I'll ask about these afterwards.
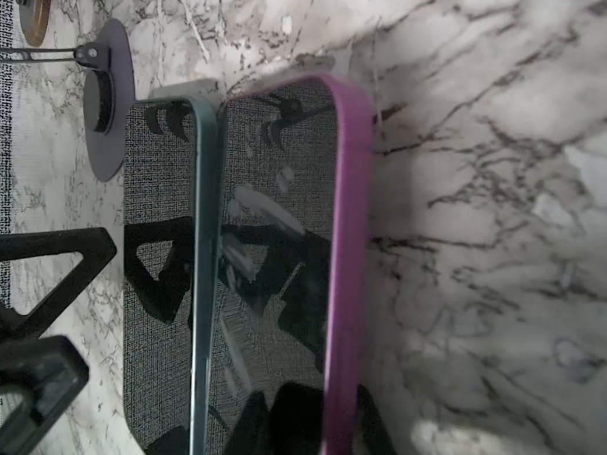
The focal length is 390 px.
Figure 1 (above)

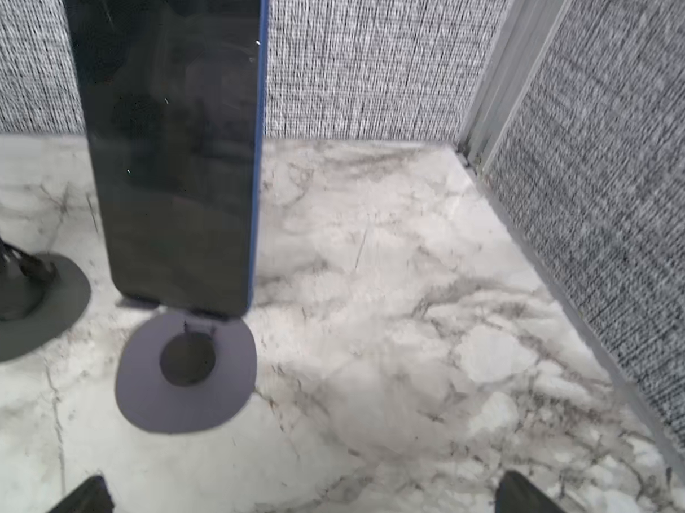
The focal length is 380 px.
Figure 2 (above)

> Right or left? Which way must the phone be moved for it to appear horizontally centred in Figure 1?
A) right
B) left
A) right
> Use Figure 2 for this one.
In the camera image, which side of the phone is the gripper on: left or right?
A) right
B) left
A) right
